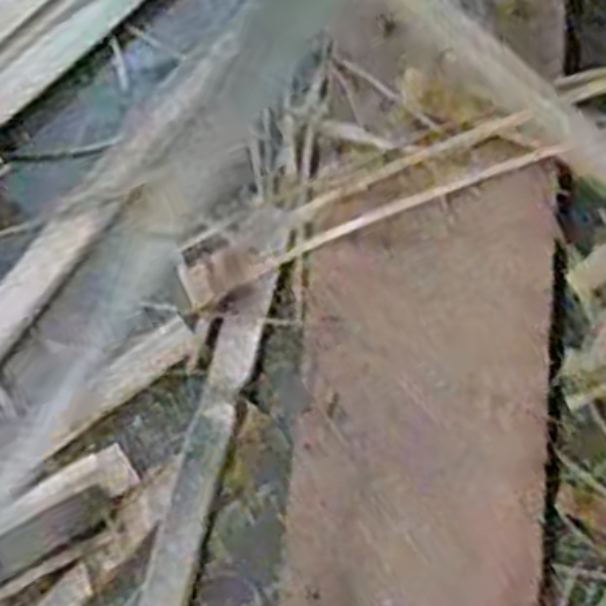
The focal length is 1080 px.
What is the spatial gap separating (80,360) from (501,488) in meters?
0.23

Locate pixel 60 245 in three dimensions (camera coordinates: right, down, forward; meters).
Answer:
(-0.129, -0.030, 0.579)

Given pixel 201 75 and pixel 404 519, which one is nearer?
pixel 404 519

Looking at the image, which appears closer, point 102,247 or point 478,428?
point 478,428

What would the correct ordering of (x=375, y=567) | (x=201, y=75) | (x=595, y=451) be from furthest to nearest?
(x=201, y=75) → (x=595, y=451) → (x=375, y=567)

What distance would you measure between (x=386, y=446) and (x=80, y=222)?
0.682 ft

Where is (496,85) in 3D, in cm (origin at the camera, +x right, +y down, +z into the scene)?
(9.7, -10.9, 55.8)

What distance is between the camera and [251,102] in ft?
1.97

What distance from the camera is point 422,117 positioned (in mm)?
550

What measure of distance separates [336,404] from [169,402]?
3.67 inches

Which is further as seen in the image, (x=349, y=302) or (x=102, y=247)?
(x=102, y=247)

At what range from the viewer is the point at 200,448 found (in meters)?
0.55

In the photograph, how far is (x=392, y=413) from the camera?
1.683 ft

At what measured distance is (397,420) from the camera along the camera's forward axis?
51.2 cm

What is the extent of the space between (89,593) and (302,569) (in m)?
0.12

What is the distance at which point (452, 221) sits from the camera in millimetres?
541

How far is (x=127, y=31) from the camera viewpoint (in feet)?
2.03

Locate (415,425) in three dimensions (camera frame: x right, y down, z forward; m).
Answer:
(0.054, 0.059, 0.512)

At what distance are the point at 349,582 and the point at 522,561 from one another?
0.08 metres

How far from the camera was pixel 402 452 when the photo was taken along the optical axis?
50.8cm

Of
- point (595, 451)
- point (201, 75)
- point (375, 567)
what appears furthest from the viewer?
point (201, 75)

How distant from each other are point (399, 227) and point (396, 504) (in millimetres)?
136

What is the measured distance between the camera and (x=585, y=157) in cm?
55.9
